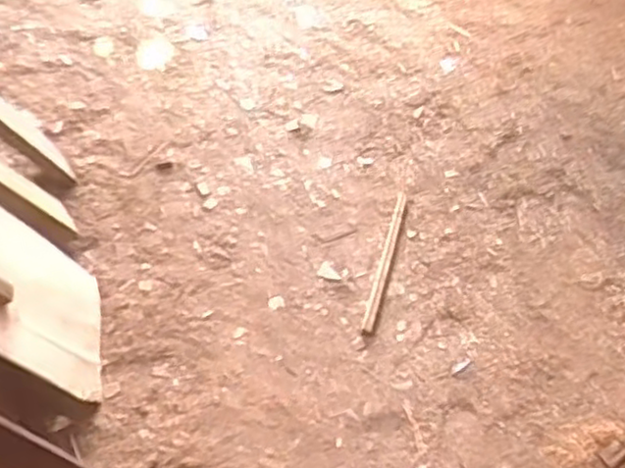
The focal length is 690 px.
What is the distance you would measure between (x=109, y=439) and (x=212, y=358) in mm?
272

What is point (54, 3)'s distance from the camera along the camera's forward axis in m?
2.293

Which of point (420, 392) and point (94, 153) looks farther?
point (94, 153)

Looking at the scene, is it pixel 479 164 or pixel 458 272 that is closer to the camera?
pixel 458 272

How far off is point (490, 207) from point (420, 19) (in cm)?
73.9

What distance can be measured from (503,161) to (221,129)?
2.617ft

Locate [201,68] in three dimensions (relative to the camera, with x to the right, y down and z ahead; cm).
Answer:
(-32.2, -48.6, 213.4)

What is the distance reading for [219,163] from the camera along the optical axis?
6.339 ft

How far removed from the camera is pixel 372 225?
1.827 meters

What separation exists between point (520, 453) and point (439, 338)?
327 millimetres

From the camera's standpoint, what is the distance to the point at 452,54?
214.1cm

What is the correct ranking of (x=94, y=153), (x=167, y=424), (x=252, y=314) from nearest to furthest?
(x=167, y=424) < (x=252, y=314) < (x=94, y=153)

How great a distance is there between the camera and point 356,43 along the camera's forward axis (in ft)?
7.217

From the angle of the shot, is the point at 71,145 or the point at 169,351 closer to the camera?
the point at 169,351

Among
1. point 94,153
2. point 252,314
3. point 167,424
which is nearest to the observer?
point 167,424

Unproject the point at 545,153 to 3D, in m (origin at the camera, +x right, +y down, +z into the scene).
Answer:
(0.652, -0.225, 1.918)

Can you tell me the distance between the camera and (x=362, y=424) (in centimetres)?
150.6

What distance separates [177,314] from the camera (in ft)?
5.391

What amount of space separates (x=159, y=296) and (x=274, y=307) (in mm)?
270

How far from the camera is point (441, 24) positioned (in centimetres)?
222.4

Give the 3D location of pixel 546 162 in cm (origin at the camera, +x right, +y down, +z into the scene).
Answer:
(65.1, -19.9, 190.6)

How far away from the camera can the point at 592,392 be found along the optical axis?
1.535 m

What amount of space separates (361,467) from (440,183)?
807 millimetres
